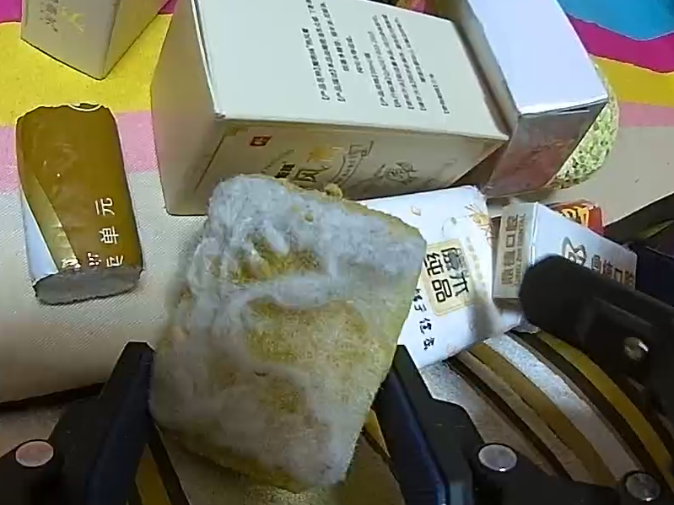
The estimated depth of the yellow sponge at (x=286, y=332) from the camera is nine centimetres.
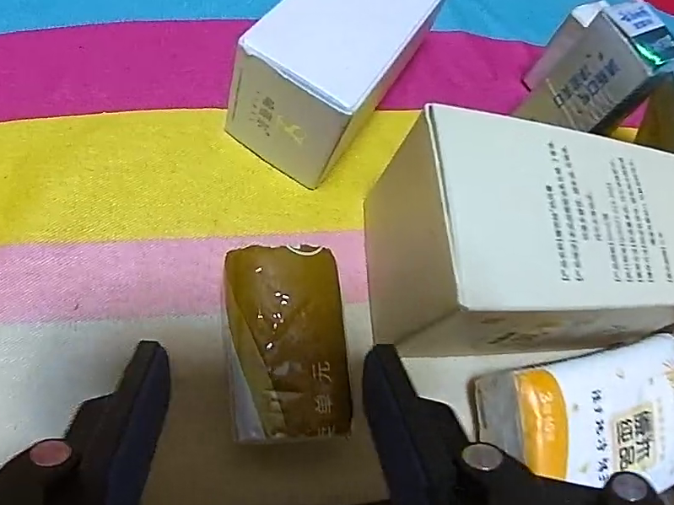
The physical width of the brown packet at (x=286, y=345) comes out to three centimetres.
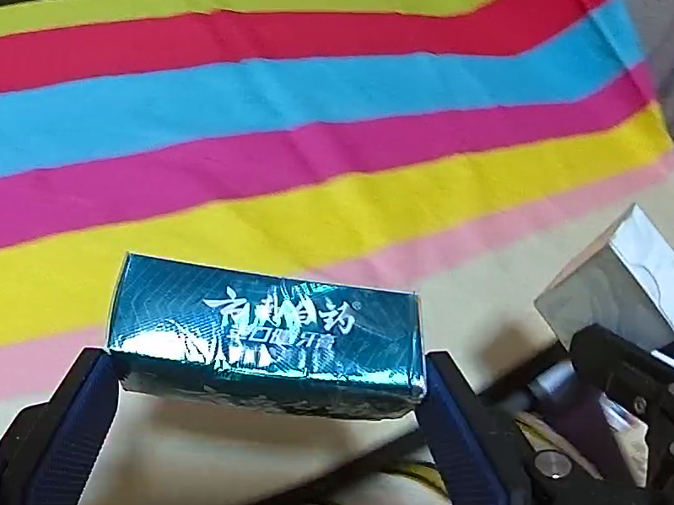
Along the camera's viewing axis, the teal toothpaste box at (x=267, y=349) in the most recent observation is ten centimetres out.
